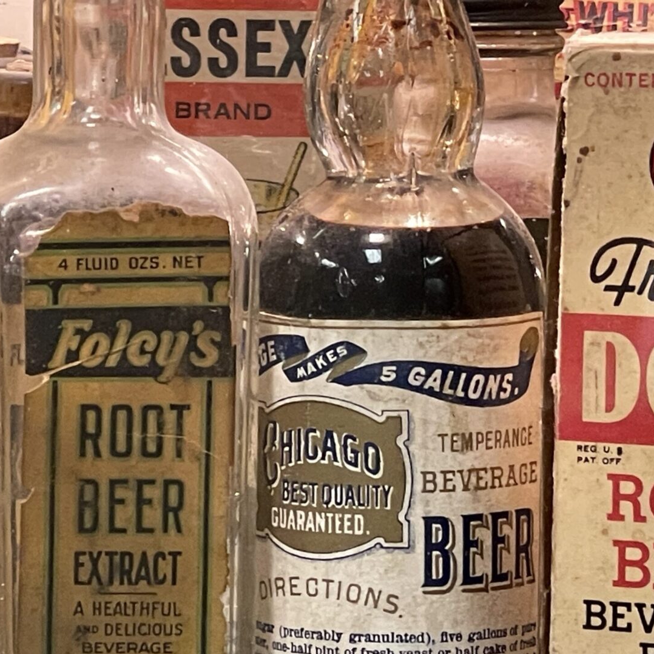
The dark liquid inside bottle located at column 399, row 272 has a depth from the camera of 35.1 centimetres.
